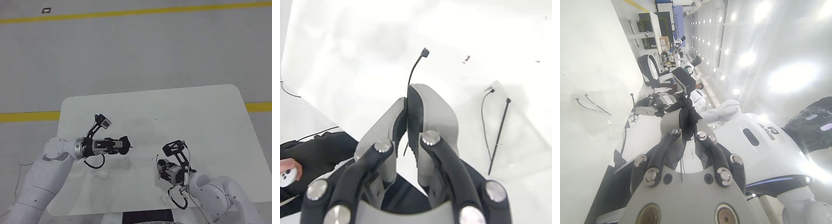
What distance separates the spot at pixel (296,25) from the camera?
419 millimetres
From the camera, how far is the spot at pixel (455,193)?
68 millimetres
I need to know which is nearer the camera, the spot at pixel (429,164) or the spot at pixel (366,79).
The spot at pixel (429,164)
